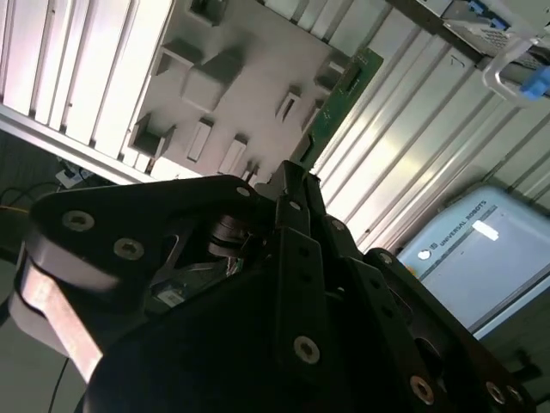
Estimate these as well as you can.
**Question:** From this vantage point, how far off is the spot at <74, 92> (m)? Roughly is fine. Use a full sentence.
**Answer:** The spot at <74, 92> has a depth from the camera of 0.42 meters.

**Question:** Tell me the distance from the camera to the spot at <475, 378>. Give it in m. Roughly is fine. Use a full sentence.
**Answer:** The spot at <475, 378> is at a depth of 0.08 meters.

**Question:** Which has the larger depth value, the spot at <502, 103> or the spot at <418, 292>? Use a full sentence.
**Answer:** Of the spot at <502, 103> and the spot at <418, 292>, the camera is farther from the spot at <502, 103>.

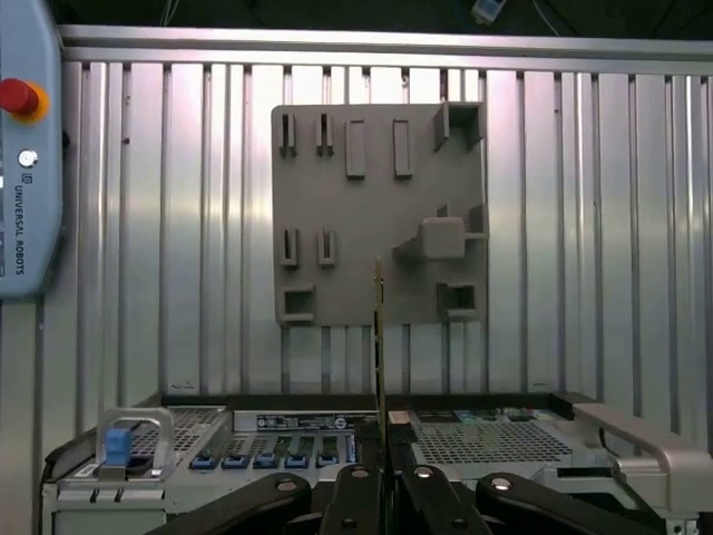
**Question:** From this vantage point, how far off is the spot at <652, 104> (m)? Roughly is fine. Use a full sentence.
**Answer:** The spot at <652, 104> has a depth from the camera of 0.45 meters.

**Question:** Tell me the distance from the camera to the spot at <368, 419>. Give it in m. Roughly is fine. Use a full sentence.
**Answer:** The spot at <368, 419> is at a depth of 0.41 meters.

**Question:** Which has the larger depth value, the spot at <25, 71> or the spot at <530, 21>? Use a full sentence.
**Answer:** Of the spot at <25, 71> and the spot at <530, 21>, the camera is farther from the spot at <530, 21>.

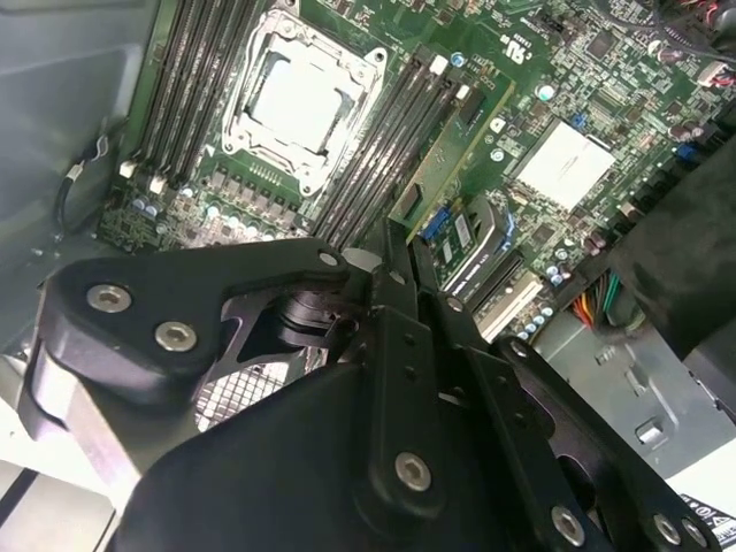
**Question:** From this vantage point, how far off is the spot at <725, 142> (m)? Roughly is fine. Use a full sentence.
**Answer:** The spot at <725, 142> has a depth from the camera of 0.26 meters.

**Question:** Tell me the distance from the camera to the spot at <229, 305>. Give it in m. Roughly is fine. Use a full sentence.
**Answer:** The spot at <229, 305> is at a depth of 0.09 meters.

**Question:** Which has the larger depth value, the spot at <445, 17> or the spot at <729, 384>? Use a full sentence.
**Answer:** Of the spot at <445, 17> and the spot at <729, 384>, the camera is farther from the spot at <445, 17>.

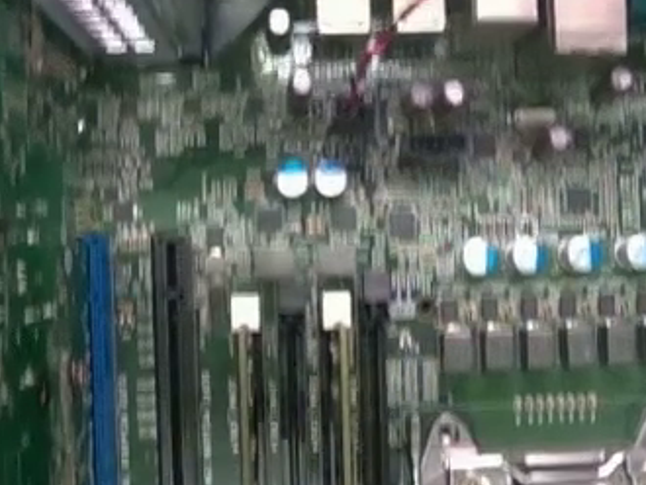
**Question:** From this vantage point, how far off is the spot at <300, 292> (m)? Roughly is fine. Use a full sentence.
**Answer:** The spot at <300, 292> has a depth from the camera of 0.19 meters.

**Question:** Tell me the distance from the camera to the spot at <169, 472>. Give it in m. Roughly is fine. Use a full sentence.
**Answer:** The spot at <169, 472> is at a depth of 0.19 meters.

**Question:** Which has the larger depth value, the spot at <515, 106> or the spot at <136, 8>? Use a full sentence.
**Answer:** Of the spot at <515, 106> and the spot at <136, 8>, the camera is farther from the spot at <515, 106>.

